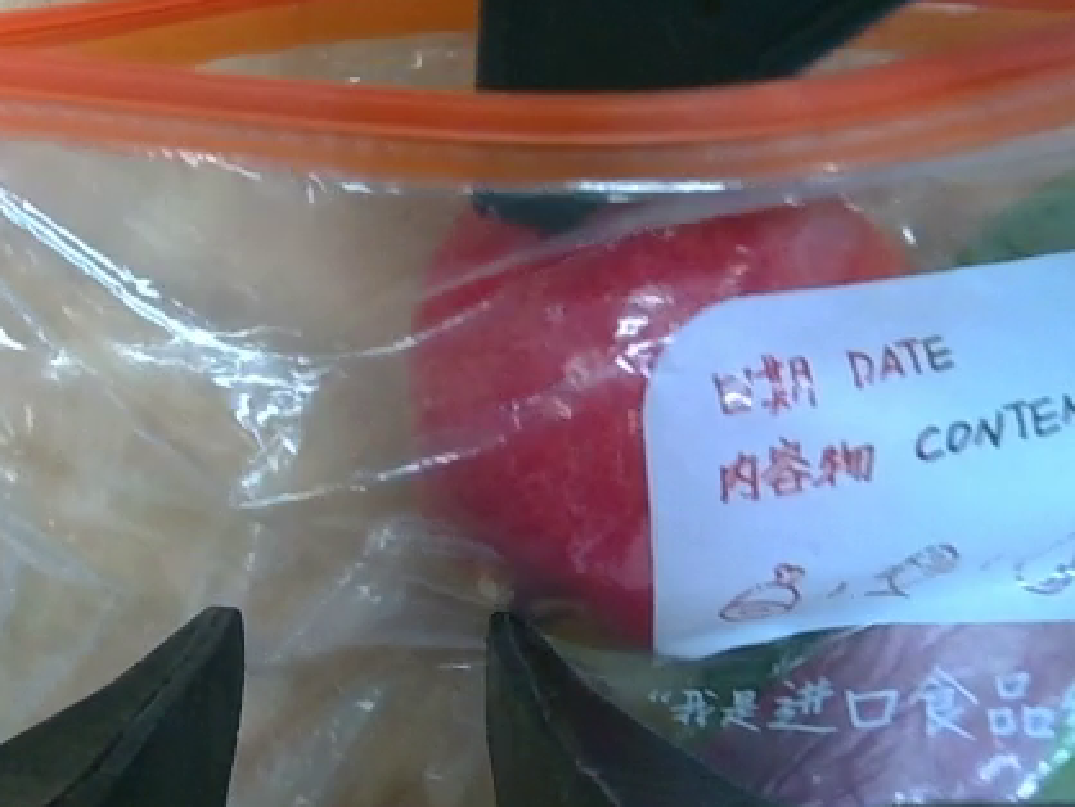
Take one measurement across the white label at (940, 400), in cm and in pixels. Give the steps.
Physical span ≈ 4.4 cm
Endpoints: (932, 274), (954, 620)
Span in pixels = √((954 - 932)² + (620 - 274)²) = 347 px
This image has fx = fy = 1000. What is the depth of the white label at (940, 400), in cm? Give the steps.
Distance from the camera = focal length · physical span / span in pixels = 1000 · 4.4 / 347 = 12.7 cm
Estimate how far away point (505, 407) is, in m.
0.125
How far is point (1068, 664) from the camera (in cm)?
12.5
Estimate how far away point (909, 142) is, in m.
0.116
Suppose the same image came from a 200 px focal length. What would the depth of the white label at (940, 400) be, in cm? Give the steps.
Distance from the camera = focal length · physical span / span in pixels = 200 · 4.4 / 347 = 2.5 cm
